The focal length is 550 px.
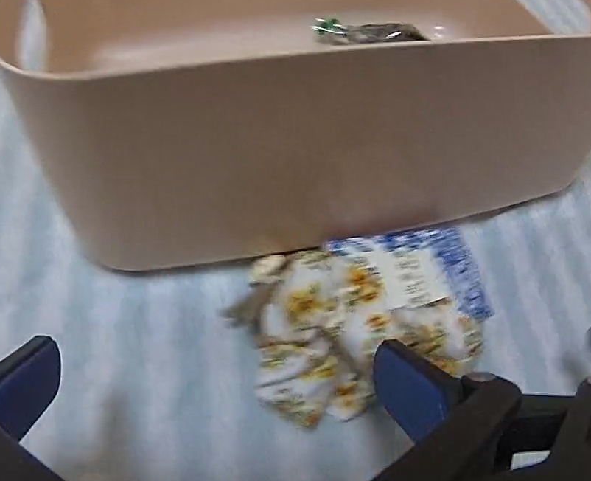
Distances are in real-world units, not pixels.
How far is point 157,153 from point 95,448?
0.11m

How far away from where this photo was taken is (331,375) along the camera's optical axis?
0.643 feet

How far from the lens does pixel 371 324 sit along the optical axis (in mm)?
187

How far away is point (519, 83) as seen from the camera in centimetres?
18.7

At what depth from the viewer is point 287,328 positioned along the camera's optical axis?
0.661ft

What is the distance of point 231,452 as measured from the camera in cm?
19.4

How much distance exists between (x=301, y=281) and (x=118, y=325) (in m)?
0.08

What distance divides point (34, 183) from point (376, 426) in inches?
7.84

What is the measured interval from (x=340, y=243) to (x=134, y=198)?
0.293 ft

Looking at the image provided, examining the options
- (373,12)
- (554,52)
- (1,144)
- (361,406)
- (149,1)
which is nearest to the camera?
(554,52)

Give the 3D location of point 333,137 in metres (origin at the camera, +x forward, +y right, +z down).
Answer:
(0.183, 0.013, -0.035)

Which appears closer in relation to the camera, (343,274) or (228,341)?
(343,274)

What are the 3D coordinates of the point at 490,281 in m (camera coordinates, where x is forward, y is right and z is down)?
(0.251, 0.094, 0.020)

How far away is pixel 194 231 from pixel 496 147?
0.425ft

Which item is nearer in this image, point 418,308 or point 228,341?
point 418,308

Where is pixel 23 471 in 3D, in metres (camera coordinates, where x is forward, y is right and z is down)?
(0.064, -0.036, 0.032)

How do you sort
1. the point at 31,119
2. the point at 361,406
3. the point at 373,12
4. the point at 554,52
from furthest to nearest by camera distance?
the point at 373,12 → the point at 361,406 → the point at 554,52 → the point at 31,119

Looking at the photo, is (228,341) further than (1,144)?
No

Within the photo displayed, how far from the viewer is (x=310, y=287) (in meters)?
0.19

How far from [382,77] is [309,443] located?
0.13 m

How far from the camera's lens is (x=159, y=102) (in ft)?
0.50

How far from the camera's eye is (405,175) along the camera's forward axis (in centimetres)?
21.4

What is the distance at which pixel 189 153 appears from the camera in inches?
6.80
